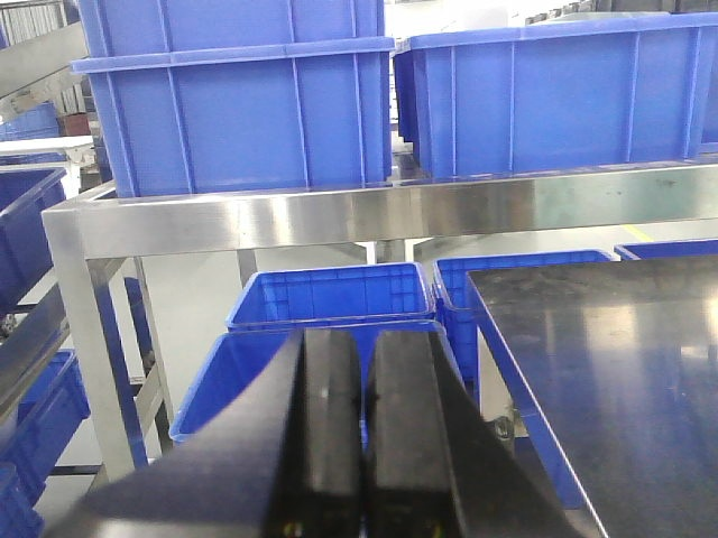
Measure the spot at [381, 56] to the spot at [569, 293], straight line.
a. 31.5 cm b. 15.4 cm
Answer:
a. 31.5 cm
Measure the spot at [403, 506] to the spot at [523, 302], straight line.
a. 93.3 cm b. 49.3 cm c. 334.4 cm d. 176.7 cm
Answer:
b. 49.3 cm
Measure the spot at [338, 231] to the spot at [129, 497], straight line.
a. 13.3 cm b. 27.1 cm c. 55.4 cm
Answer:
c. 55.4 cm
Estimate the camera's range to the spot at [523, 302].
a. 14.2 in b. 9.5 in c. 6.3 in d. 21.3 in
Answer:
d. 21.3 in
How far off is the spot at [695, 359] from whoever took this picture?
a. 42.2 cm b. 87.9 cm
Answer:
a. 42.2 cm
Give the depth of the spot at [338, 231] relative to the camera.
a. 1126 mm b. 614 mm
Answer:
b. 614 mm
